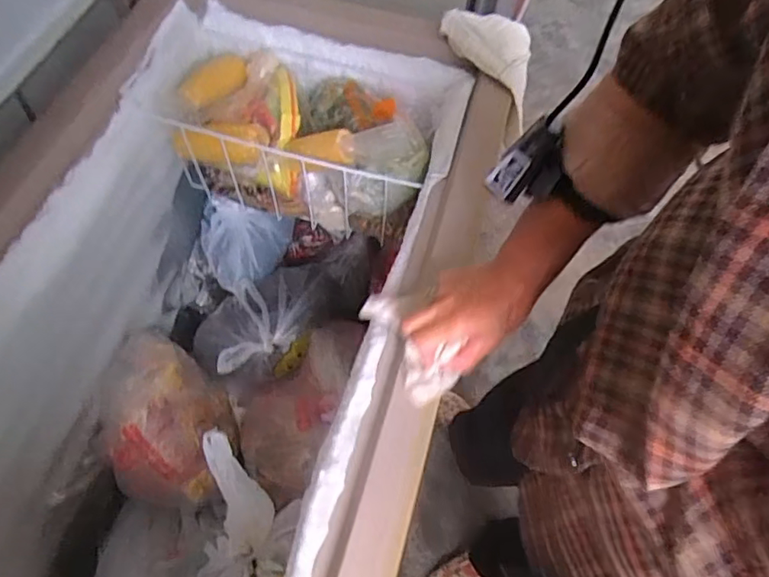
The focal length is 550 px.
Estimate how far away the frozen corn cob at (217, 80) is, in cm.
76.1
